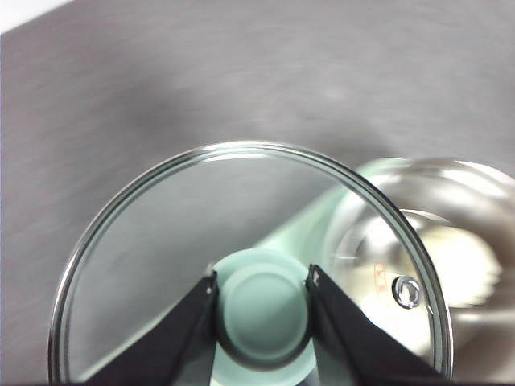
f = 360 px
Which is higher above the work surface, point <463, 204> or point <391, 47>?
The one that's higher is point <463, 204>.
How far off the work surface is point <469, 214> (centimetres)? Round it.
Relative to the work surface, the height of point <469, 214> is 11 centimetres.
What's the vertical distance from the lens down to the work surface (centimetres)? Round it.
The lens's height over the work surface is 36 centimetres.
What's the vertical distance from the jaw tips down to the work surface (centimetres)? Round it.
The tool tip's height over the work surface is 24 centimetres.
